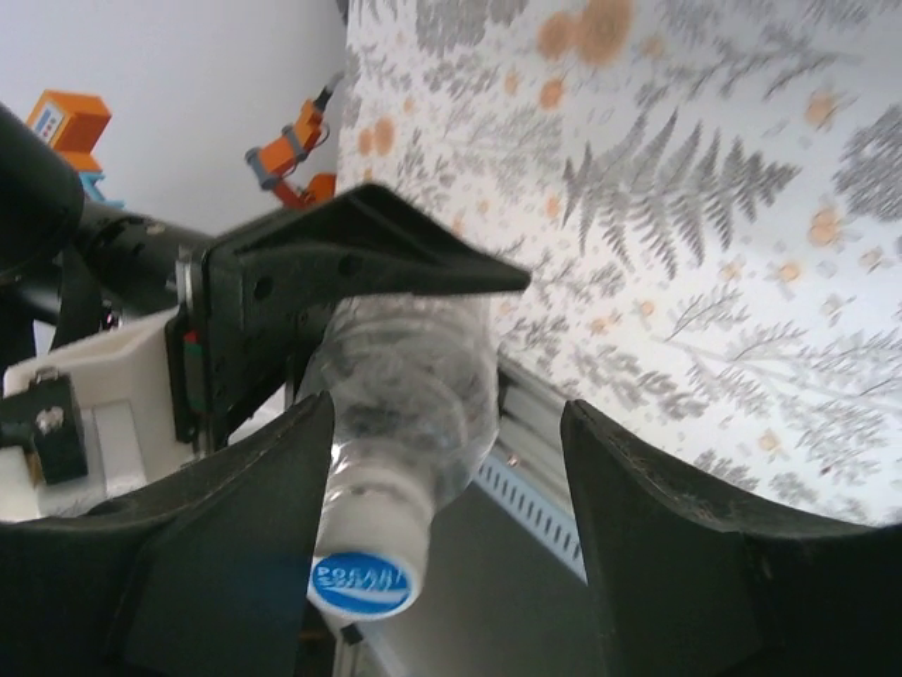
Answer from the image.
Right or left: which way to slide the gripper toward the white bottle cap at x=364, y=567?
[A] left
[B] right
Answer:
A
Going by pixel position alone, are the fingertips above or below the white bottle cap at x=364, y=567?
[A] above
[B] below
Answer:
A
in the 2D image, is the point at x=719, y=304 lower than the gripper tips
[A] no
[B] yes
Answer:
A
